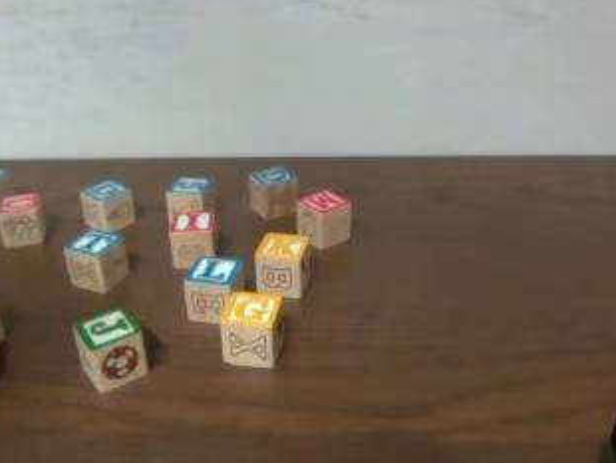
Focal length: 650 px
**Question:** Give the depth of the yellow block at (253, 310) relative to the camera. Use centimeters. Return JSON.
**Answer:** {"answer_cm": 35.7}

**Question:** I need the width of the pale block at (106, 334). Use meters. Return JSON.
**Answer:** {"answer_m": 0.035}

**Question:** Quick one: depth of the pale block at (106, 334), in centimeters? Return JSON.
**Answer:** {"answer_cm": 34.5}

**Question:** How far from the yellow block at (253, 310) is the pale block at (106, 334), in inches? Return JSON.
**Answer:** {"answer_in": 3.2}

